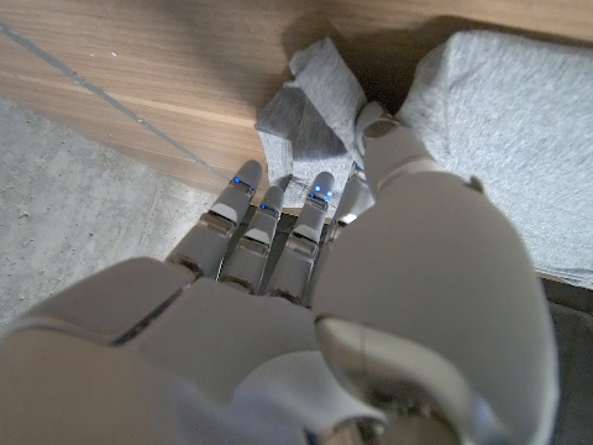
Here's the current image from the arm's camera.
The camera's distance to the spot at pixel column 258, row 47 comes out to fourteen centimetres.
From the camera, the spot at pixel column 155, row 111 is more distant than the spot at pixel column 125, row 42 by ten centimetres.
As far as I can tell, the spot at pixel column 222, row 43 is fifteen centimetres from the camera.
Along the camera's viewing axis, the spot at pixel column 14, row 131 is thirty-nine centimetres out.
